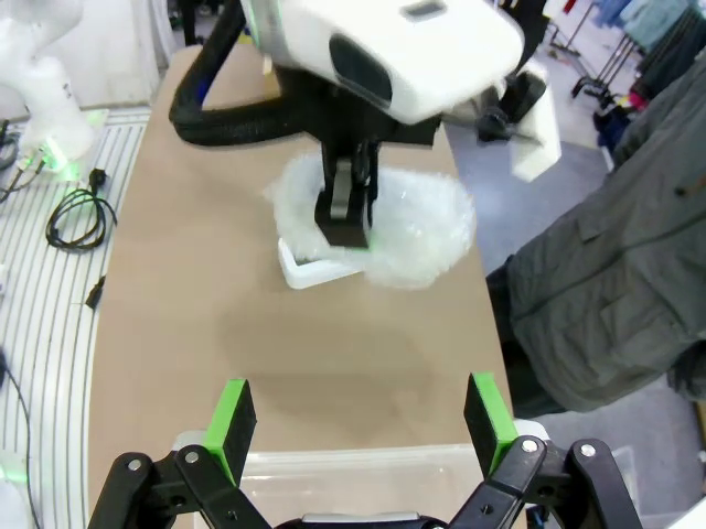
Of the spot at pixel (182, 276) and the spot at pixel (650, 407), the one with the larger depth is the spot at pixel (650, 407).
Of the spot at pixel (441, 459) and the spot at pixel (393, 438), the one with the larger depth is the spot at pixel (393, 438).
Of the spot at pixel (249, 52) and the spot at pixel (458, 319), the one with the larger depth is the spot at pixel (249, 52).
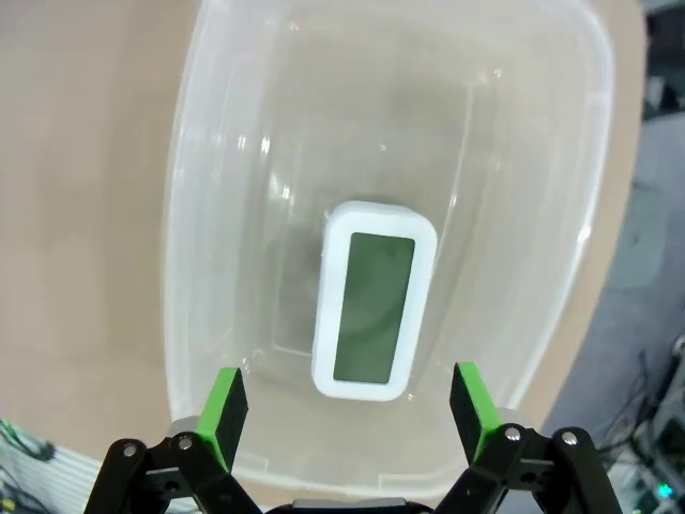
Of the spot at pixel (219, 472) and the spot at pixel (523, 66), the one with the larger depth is the spot at pixel (523, 66).
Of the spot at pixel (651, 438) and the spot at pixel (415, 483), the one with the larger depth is the spot at pixel (651, 438).
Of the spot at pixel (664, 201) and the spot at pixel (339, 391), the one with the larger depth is the spot at pixel (664, 201).
